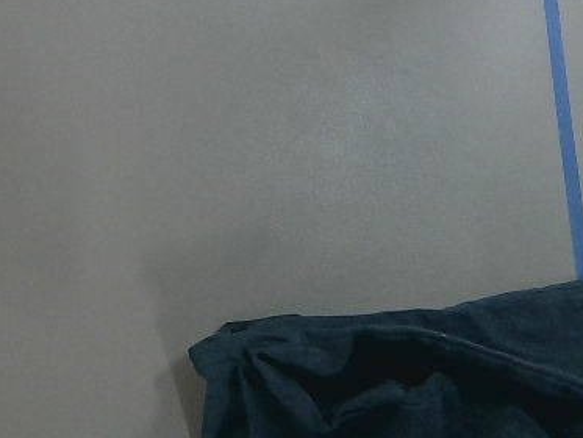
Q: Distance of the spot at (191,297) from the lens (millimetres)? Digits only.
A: 299
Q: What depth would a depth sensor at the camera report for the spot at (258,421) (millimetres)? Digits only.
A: 285
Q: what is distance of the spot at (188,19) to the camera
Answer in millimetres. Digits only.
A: 325
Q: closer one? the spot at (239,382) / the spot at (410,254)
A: spot at (239,382)
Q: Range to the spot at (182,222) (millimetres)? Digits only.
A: 304
